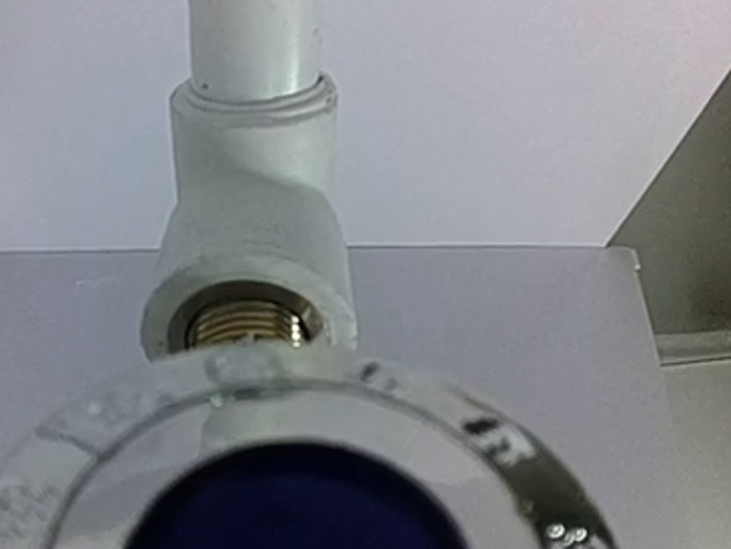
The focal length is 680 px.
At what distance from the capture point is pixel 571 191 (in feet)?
2.84

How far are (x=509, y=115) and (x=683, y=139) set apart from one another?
251mm

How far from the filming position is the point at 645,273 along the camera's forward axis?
3.944 ft

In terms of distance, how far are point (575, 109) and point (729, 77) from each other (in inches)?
9.01

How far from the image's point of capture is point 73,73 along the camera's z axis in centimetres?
58.2

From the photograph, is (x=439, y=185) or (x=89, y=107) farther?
(x=439, y=185)

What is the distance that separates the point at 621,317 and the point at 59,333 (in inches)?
30.53

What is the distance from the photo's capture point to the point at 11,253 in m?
0.85

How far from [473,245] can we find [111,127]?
0.53 metres

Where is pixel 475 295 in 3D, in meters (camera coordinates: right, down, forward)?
(0.151, 0.028, 0.929)

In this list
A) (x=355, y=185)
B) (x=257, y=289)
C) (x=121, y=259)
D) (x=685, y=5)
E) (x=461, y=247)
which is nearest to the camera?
(x=257, y=289)

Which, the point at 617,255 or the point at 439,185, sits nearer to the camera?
the point at 439,185

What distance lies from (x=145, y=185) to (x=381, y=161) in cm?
27.4

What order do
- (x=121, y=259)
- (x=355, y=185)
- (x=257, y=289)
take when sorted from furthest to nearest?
(x=121, y=259) > (x=355, y=185) > (x=257, y=289)

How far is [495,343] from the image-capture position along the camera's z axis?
898mm

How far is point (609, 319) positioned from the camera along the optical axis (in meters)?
0.94

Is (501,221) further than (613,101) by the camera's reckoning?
Yes

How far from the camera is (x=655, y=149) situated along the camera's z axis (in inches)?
31.26

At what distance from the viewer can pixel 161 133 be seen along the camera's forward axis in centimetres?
68.1

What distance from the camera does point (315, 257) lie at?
0.380 ft

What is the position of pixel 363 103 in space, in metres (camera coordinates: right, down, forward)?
(0.000, -0.174, 0.681)

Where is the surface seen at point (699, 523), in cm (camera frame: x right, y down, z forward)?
(77.0, 55.2, 135.6)

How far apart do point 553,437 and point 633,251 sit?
335mm
